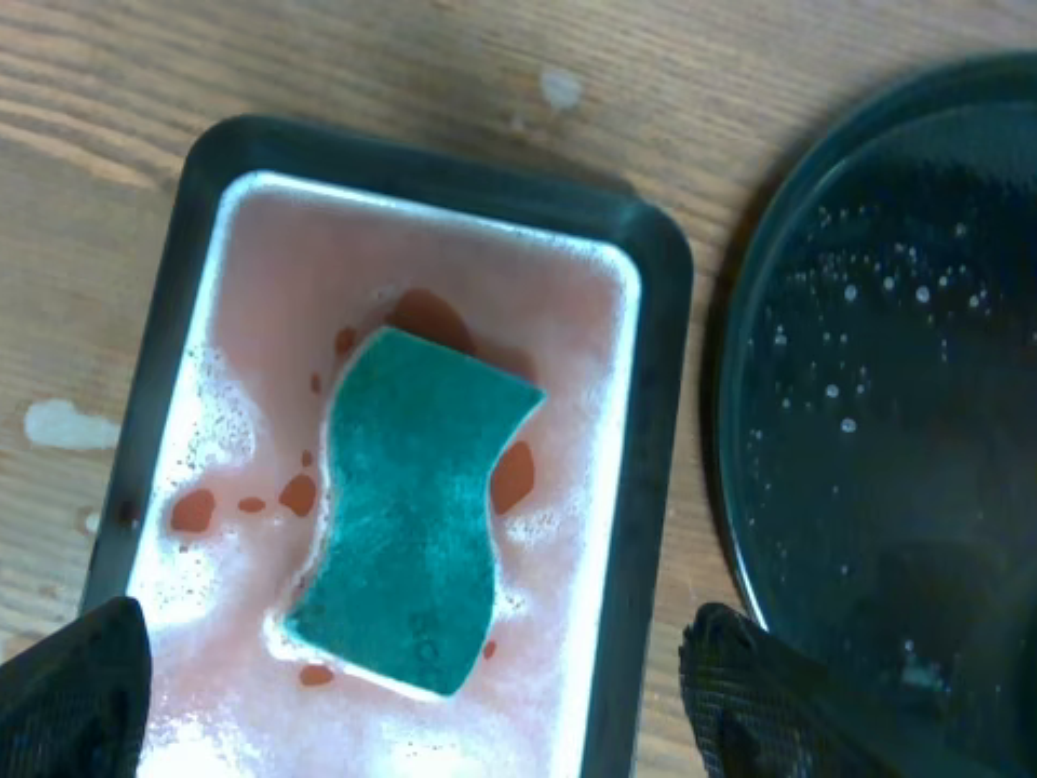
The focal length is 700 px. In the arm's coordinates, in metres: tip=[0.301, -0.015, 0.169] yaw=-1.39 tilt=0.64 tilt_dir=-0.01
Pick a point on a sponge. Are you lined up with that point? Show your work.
Sponge: at (418, 508)
Where the gripper would land if lowered vertically: (354, 558)
Gap right in the picture: about 0.021 m
Gap up in the picture: about 0.017 m
Picture right, in the arm's axes = (cos(yaw), sin(yaw)) = (cos(-1.39), sin(-1.39)) = (0.180, -0.984)
Picture up, in the arm's axes = (-sin(yaw), cos(yaw)) = (0.984, 0.180)
Move = gap right * picture right + gap up * picture up = 0.021 * (0.180, -0.984) + 0.017 * (0.984, 0.180) = (0.021, -0.018) m
New position = tip + move = (0.301, -0.015) + (0.021, -0.018) = (0.322, -0.033) m
Distance to move = sqrt(0.021^2 + (-0.018)^2) = 0.028 m
Lined up (within 0.02 m)? 0.028 >= 0.02, so no
